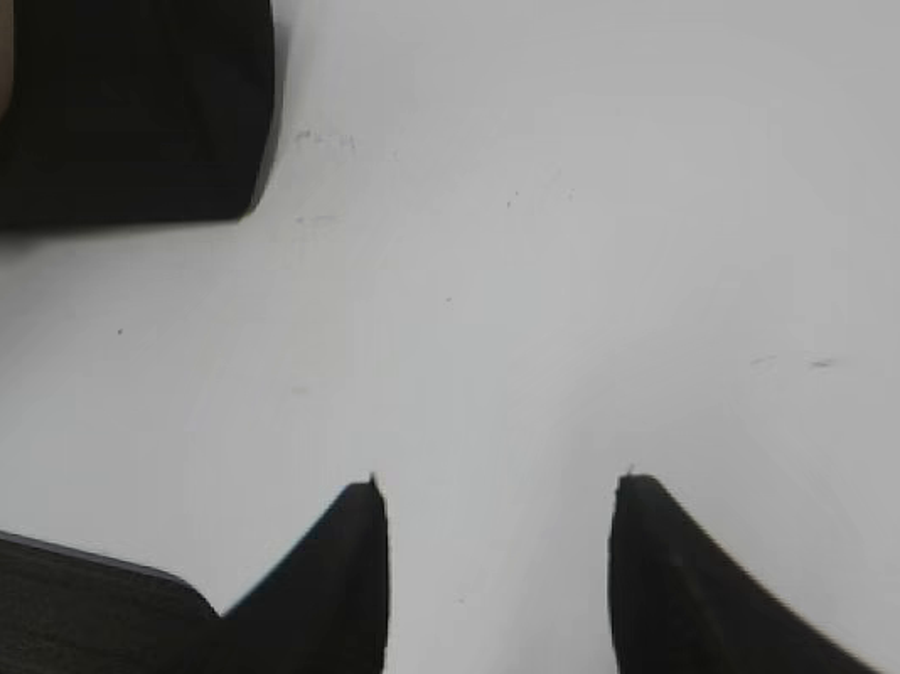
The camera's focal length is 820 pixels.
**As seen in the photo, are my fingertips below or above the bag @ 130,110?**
Below.

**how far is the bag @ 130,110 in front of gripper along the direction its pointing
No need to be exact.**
Approx. 28 cm.

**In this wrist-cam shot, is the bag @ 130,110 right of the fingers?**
No.

